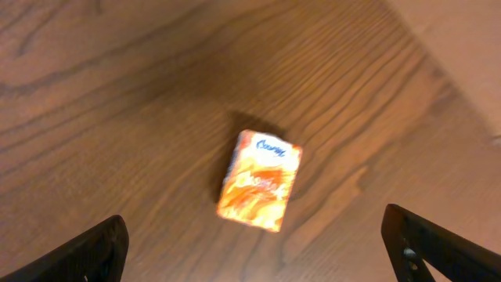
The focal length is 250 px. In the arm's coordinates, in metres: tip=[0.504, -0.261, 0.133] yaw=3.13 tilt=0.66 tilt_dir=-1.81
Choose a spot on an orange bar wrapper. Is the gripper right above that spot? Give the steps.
Orange bar wrapper: pixel (258, 181)
Spot straight below the gripper: (224, 212)
Offset right in the picture ≈ 0.027 m
Offset up in the picture ≈ 0.024 m
Picture right, in the arm's axes = (cos(yaw), sin(yaw)) = (cos(3.13), sin(3.13)) = (-1.000, 0.012)
Picture up, in the arm's axes = (-sin(yaw), cos(yaw)) = (-0.012, -1.000)
Move = offset right * picture right + offset up * picture up = 0.027 * (-1.000, 0.012) + 0.024 * (-0.012, -1.000) = (-0.027, -0.024) m
Goal = tip + move = (0.504, -0.261) + (-0.027, -0.024) = (0.477, -0.285) m
Length of the move = sqrt((-0.027)^2 + (-0.024)^2) = 0.036 m
Lined up (within 0.02 m)? 0.036 >= 0.02, so no
